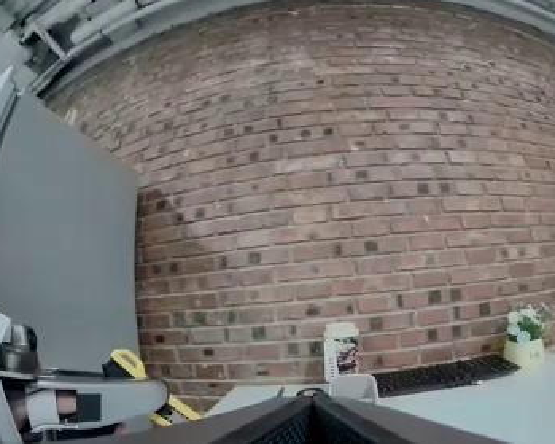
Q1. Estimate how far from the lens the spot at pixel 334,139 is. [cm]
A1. 79.2 cm

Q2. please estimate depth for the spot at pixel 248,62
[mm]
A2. 973 mm

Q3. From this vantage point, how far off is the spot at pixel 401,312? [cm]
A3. 59.8 cm

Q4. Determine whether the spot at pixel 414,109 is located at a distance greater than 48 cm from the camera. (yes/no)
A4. Yes

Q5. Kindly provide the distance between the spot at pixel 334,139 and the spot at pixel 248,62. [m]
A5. 0.533 m

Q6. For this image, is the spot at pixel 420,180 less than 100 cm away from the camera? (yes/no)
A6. Yes

